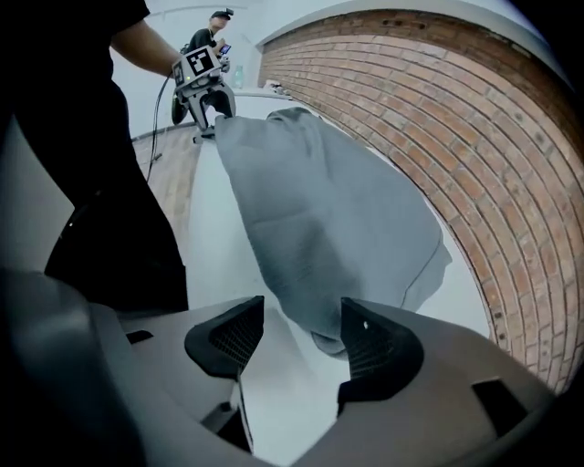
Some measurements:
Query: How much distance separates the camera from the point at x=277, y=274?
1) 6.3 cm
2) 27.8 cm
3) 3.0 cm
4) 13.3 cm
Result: 4) 13.3 cm
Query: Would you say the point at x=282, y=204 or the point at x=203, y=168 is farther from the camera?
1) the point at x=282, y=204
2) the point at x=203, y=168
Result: 2) the point at x=203, y=168
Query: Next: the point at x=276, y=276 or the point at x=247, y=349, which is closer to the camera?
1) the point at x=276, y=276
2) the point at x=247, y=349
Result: 2) the point at x=247, y=349
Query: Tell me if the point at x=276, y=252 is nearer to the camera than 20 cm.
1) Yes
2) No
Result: 1) Yes
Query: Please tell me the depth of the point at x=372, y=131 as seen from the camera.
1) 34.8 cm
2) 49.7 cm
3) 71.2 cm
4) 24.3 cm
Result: 2) 49.7 cm
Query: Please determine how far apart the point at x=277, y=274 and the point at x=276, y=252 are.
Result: 2.2 cm
